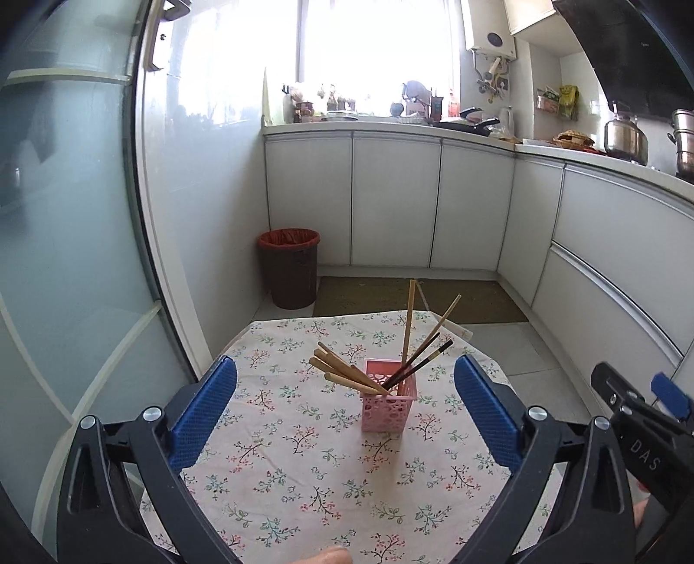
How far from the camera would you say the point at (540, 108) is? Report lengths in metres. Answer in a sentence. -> The point at (540, 108) lies at roughly 1.006 m from the camera.
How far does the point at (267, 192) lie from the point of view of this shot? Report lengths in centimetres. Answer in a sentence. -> Measured from the camera, the point at (267, 192) is 118.4 cm away.
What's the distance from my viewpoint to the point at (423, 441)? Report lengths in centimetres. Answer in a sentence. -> The point at (423, 441) lies at roughly 35.7 cm from the camera.
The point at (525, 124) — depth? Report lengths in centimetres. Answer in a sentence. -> The distance from the camera to the point at (525, 124) is 117.0 cm.
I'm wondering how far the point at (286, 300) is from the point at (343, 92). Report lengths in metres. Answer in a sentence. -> The segment joining the point at (343, 92) and the point at (286, 300) has a length of 1.387 m.
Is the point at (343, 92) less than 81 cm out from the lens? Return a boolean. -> False
